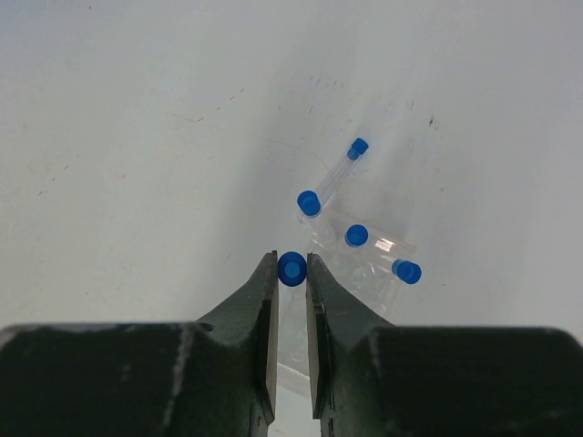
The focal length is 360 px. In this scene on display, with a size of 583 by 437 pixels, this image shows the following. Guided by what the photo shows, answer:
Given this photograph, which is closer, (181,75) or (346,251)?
(346,251)

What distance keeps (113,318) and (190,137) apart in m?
0.169

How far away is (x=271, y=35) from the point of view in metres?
0.329

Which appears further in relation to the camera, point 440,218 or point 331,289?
point 440,218

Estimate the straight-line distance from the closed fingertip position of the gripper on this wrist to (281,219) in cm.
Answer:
15.5

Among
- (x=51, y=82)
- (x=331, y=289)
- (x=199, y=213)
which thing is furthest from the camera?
(x=51, y=82)

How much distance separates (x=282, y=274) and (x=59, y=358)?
0.345 ft

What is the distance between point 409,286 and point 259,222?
13.5cm

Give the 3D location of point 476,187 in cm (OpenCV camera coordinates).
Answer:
(15.4, -2.9, 30.1)

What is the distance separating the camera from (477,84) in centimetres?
31.4

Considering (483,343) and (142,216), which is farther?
(142,216)

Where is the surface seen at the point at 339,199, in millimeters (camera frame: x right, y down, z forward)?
(37, -18, 304)

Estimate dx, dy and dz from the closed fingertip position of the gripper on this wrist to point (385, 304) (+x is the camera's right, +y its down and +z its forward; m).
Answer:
(0.075, 0.051, 0.140)

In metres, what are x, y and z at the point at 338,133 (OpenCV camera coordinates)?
(0.037, -0.077, 0.312)

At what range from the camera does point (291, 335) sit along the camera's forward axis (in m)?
0.289

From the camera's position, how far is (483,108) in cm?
31.1

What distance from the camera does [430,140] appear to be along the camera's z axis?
0.308 m

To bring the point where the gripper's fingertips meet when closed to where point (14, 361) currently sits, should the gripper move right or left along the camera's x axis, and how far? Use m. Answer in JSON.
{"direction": "left", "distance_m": 0.025}

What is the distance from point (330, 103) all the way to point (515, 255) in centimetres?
20.2

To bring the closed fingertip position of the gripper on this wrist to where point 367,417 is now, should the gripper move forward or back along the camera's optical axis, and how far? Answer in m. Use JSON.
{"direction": "back", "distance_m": 0.107}

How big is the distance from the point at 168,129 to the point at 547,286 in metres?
0.348

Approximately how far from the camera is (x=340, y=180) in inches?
12.05

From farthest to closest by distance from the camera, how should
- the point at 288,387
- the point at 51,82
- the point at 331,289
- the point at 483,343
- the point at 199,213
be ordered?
1. the point at 51,82
2. the point at 199,213
3. the point at 288,387
4. the point at 331,289
5. the point at 483,343

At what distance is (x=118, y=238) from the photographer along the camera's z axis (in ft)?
1.006

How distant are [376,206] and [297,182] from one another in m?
0.070

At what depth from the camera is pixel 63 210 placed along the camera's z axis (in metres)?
0.312

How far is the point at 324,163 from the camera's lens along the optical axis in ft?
1.013
